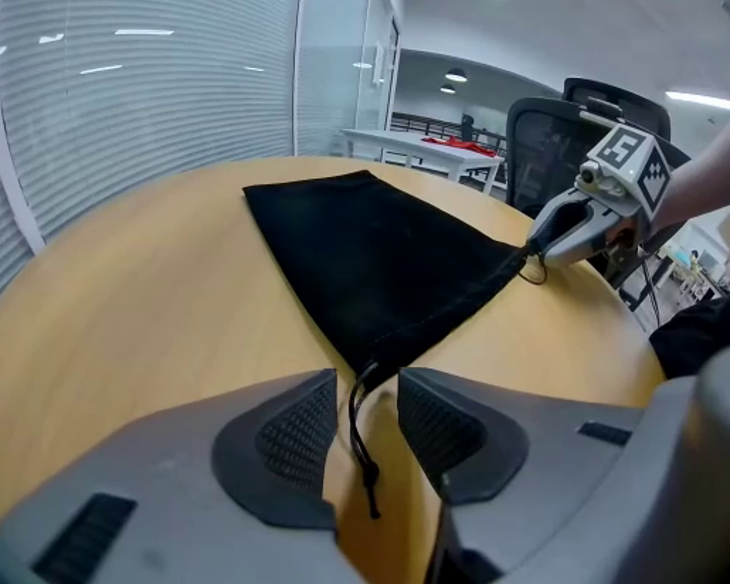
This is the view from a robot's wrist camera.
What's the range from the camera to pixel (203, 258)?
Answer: 18.2 centimetres.
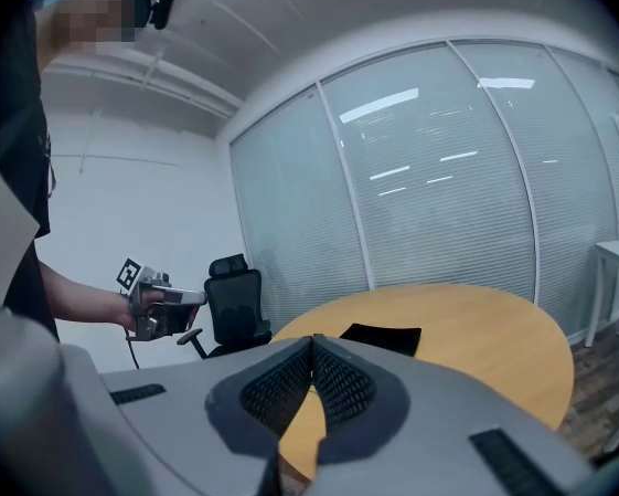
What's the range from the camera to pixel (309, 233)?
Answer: 121.4 centimetres.
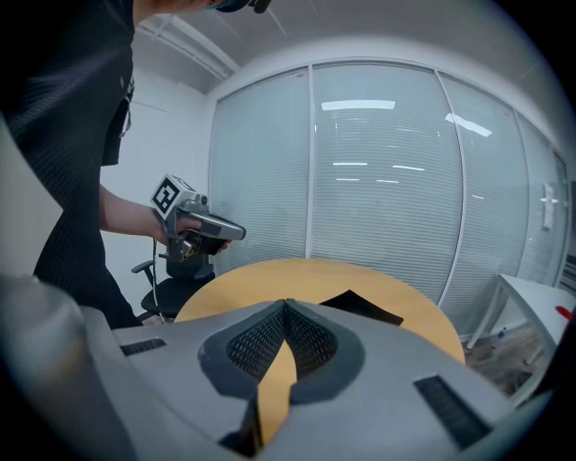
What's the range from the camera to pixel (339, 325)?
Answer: 6.2 centimetres.
